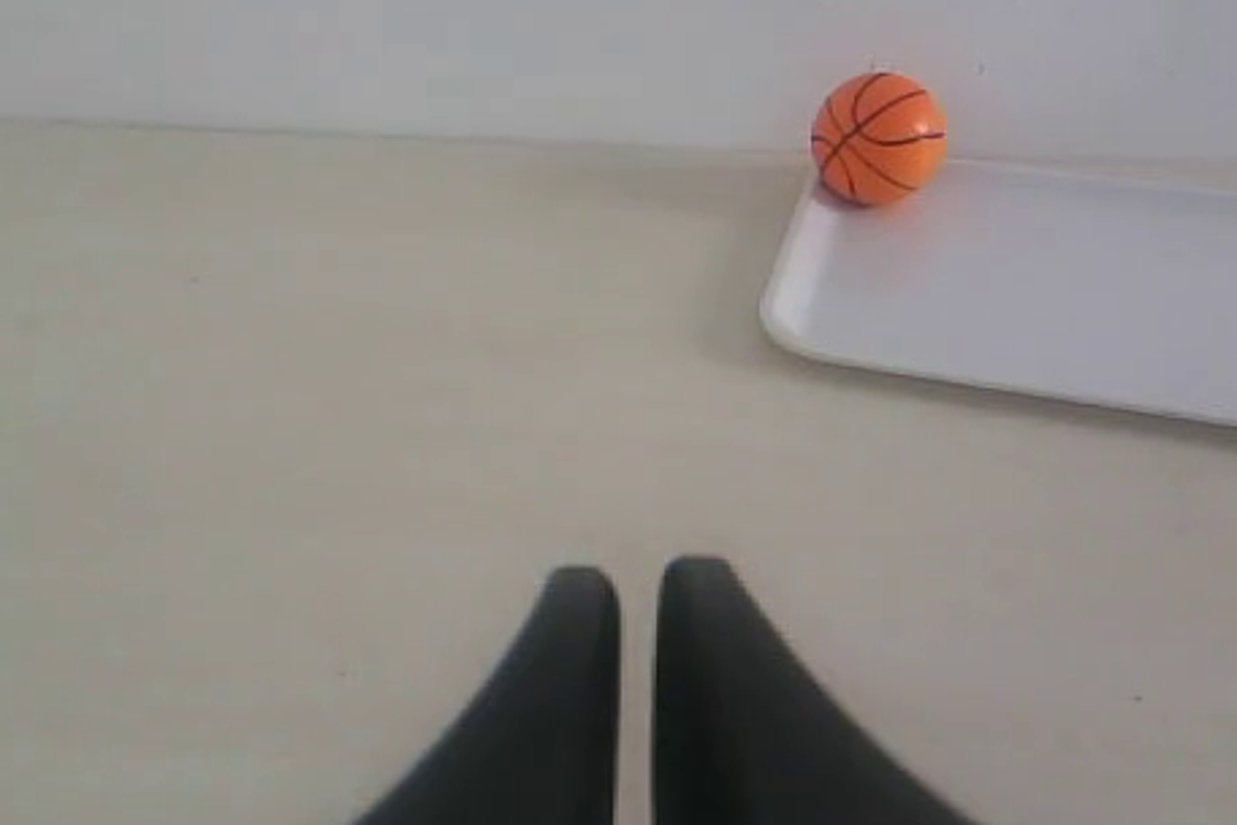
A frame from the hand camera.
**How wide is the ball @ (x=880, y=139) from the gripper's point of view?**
2.3 inches, roughly.

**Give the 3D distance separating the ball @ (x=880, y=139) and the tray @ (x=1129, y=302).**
Close to 5.0 inches.

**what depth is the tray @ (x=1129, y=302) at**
Its depth is about 21.7 inches.

